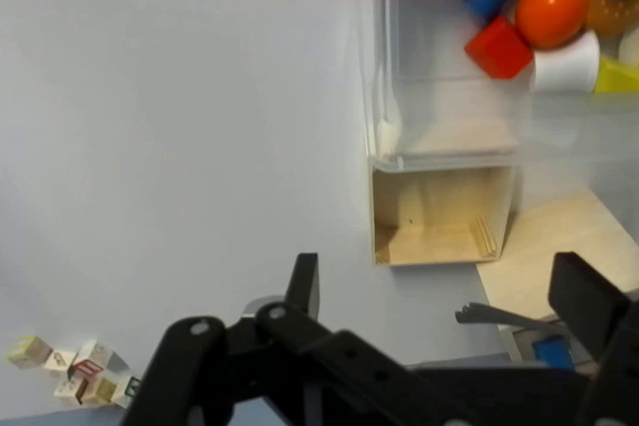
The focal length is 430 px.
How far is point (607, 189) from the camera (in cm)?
45.5
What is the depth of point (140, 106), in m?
0.408
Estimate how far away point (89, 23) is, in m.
0.366
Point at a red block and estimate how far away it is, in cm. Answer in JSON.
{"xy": [499, 51], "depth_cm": 34.5}
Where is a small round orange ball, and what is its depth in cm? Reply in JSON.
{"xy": [549, 18], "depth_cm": 32.2}
